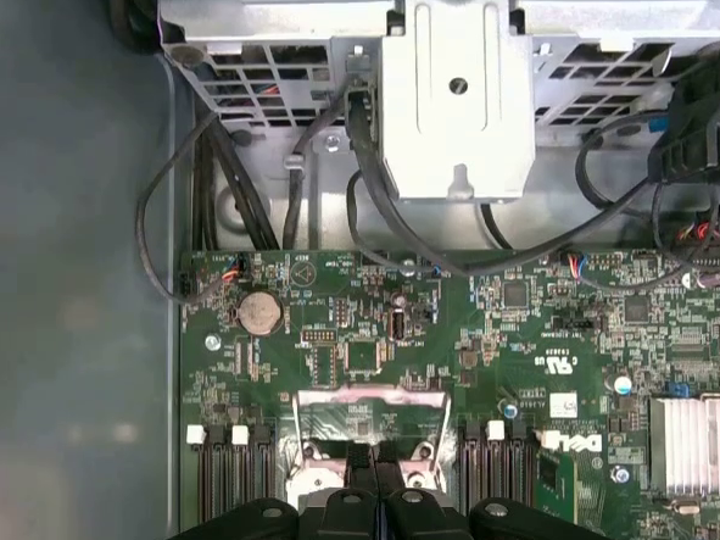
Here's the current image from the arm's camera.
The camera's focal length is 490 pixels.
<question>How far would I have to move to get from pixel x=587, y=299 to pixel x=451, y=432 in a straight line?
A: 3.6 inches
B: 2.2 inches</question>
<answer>A</answer>
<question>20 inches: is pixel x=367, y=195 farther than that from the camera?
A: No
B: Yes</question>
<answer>A</answer>
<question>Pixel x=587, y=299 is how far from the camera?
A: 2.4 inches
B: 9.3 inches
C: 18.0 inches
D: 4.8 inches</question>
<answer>B</answer>
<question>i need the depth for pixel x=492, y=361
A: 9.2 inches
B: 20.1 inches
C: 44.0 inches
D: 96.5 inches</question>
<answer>A</answer>
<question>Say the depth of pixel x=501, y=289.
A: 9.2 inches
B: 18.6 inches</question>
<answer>A</answer>
